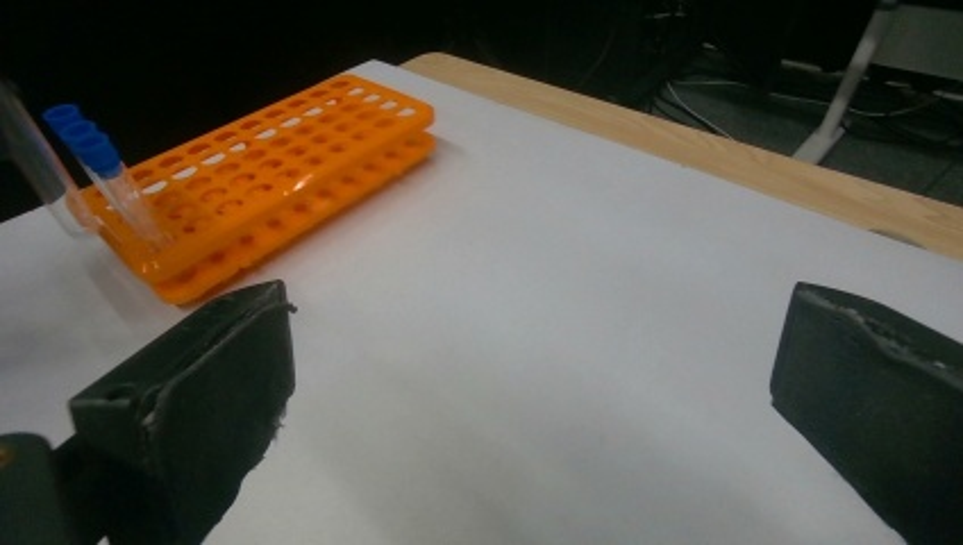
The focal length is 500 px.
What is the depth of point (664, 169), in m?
0.399
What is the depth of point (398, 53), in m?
1.450
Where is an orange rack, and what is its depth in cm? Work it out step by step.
Position in the image: (246, 187)
Endpoints: (119, 254), (431, 110)
Apparent span = sqrt((431 - 119)^2 + (254 - 110)^2) = 344 px
True span: about 23.6 cm
Depth = focal length * true span / apparent span = 500 * 23.6 / 344 = 34.3 cm
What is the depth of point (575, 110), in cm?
51.5
